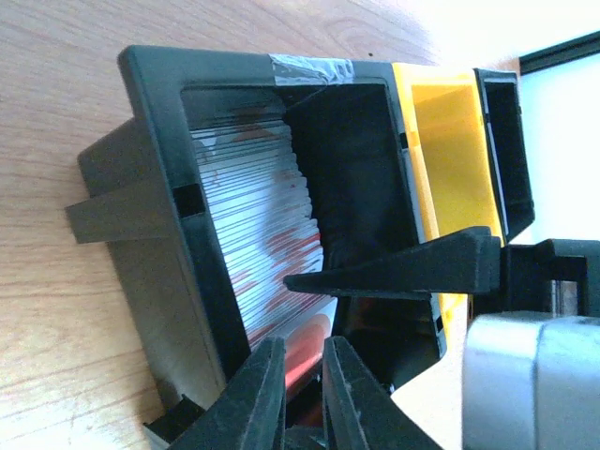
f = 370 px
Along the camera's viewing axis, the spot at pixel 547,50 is 0.696 metres out.
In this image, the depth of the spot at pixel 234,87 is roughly 0.096 metres.
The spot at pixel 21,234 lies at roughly 0.124 metres from the camera.
